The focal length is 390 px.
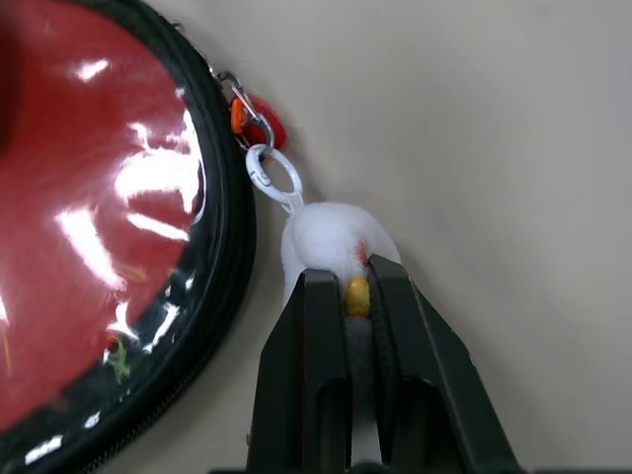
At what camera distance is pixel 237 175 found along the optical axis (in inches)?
5.12

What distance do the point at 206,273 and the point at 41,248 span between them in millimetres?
61

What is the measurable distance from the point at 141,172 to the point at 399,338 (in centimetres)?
11.0

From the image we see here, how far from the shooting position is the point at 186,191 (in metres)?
0.13

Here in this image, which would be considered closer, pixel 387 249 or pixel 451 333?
pixel 451 333

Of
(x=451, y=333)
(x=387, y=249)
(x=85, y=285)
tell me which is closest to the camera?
(x=451, y=333)

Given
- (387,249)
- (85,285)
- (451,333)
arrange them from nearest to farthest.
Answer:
1. (451,333)
2. (387,249)
3. (85,285)

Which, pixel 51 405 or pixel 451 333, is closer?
pixel 451 333

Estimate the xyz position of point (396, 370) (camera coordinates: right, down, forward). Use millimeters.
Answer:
(13, 21, 62)

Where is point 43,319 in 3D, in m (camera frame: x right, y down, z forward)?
(-0.088, 0.027, 0.127)

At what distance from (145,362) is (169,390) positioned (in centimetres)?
1.1

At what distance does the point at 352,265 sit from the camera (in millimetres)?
86

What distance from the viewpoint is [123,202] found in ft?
0.44

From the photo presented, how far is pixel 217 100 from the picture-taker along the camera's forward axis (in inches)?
5.35

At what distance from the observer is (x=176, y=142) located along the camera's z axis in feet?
0.44

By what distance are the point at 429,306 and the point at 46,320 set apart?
12.2 centimetres

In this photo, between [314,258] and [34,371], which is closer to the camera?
[314,258]

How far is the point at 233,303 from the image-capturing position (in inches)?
4.99

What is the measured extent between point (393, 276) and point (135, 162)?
103 mm

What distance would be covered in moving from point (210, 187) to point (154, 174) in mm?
23

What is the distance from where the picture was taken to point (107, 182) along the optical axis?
137 millimetres

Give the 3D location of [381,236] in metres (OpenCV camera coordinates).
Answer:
(0.018, 0.000, 0.099)

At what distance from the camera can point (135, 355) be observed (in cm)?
12.0
